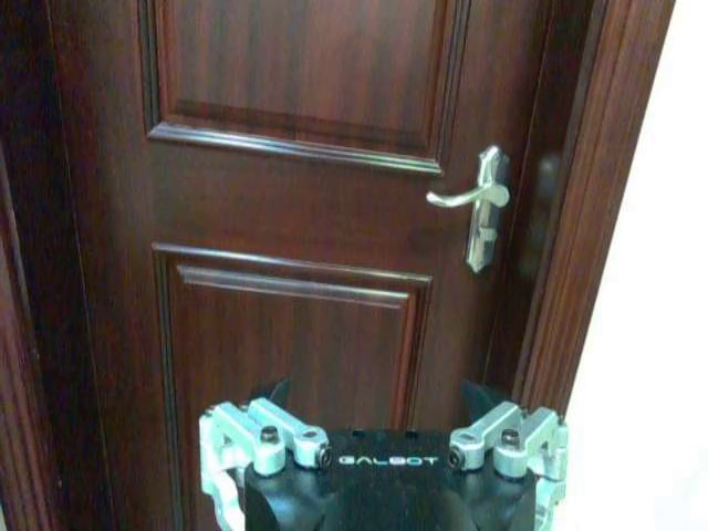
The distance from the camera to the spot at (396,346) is 58.4 cm.
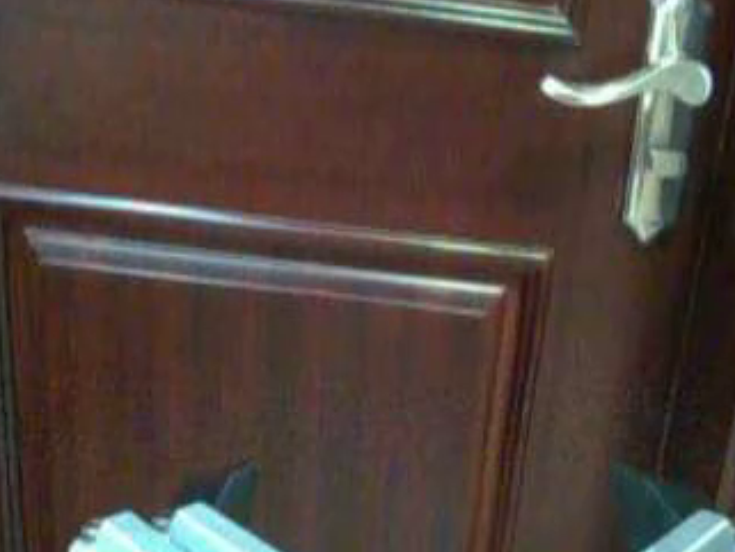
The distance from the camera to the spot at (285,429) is 60.0 cm.
